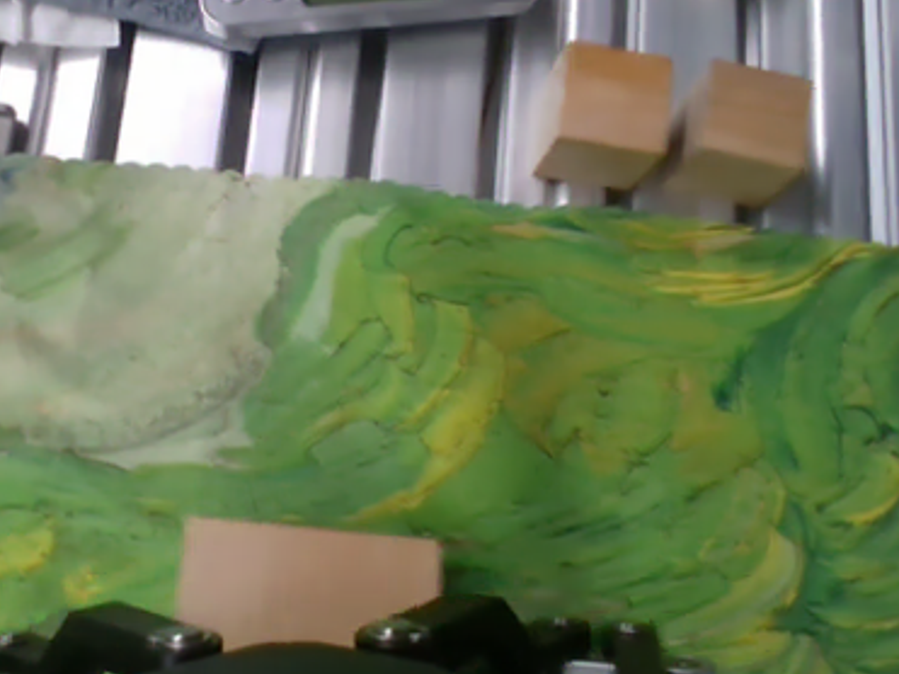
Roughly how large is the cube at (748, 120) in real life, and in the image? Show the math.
Actual size ≈ 3.9 cm
Edges: (731, 201), (760, 70)
Apparent size = sqrt((760 - 731)^2 + (201 - 70)^2) = 134 px
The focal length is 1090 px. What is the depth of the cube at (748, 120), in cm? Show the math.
Depth = focal length * actual size / apparent size = 1090 * 3.9 / 134 = 31.7 cm
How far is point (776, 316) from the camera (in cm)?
33.0
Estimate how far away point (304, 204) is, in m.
0.330
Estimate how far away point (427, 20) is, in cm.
34.3
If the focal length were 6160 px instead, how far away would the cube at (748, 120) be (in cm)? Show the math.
Depth = focal length * actual size / apparent size = 6160 * 3.9 / 134 = 179.3 cm
